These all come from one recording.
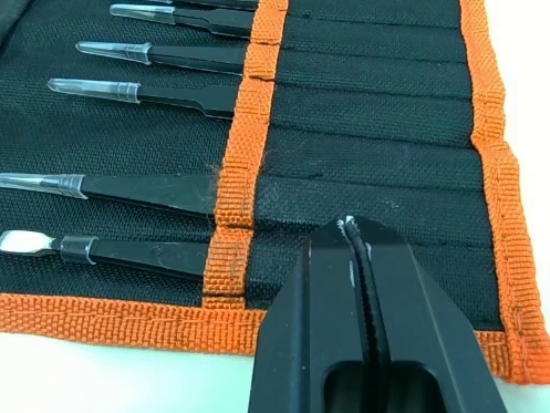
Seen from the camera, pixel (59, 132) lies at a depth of 12.5 cm.
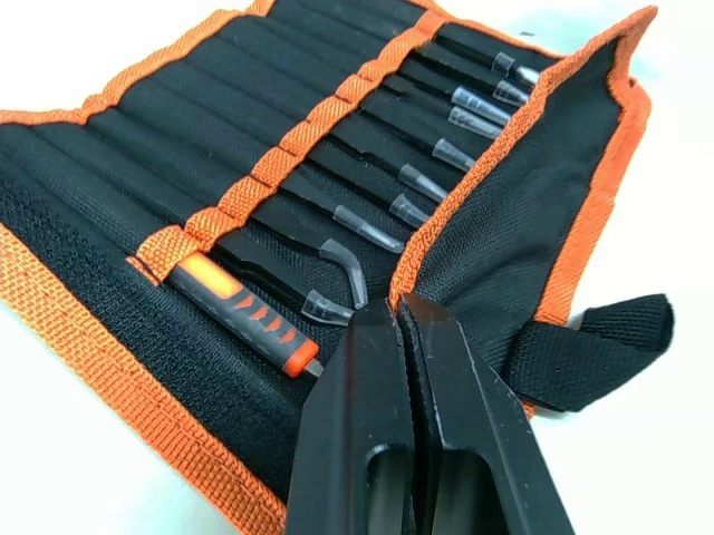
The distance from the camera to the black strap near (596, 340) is 11.1 cm.
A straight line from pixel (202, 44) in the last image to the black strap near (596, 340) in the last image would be 17.4 cm long.
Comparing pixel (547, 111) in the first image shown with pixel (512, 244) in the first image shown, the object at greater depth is pixel (547, 111) in the first image shown.
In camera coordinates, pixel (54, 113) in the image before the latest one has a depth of 12.8 cm.
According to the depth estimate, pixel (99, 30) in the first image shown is 14.4 cm from the camera.
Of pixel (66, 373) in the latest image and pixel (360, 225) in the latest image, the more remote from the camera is pixel (360, 225) in the latest image.
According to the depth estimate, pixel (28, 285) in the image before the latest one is 10.3 cm from the camera.
